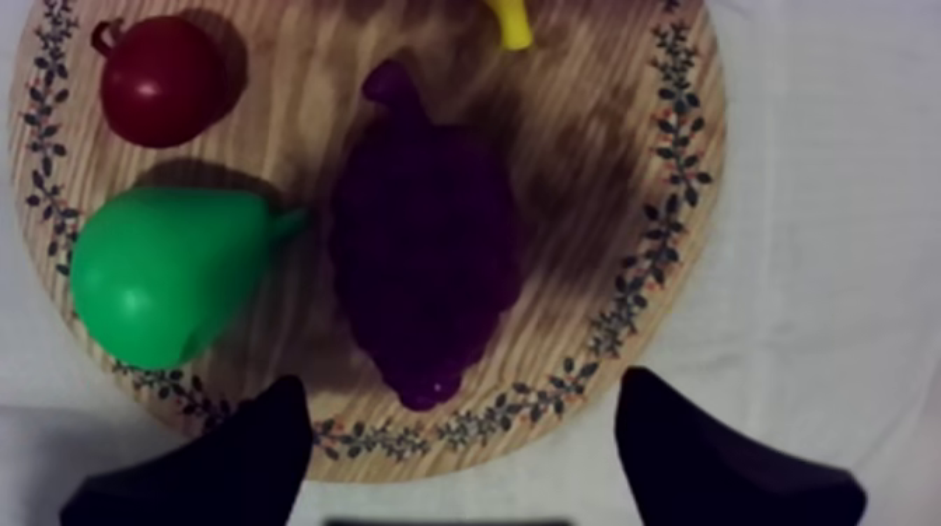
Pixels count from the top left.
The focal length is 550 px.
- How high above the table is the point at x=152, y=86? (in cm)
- 4.1 centimeters
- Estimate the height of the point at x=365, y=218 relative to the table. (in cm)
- 4.1 centimeters
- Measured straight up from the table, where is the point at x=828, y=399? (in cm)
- 0.0 centimeters
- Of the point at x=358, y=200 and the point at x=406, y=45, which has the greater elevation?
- The point at x=358, y=200
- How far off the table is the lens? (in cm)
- 20.5 centimeters
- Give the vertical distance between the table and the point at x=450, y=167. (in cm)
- 4.3 centimeters
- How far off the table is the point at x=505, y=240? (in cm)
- 4.3 centimeters
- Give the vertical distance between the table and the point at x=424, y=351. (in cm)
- 4.6 centimeters
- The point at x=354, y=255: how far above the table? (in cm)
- 3.9 centimeters
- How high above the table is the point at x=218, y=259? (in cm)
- 3.9 centimeters
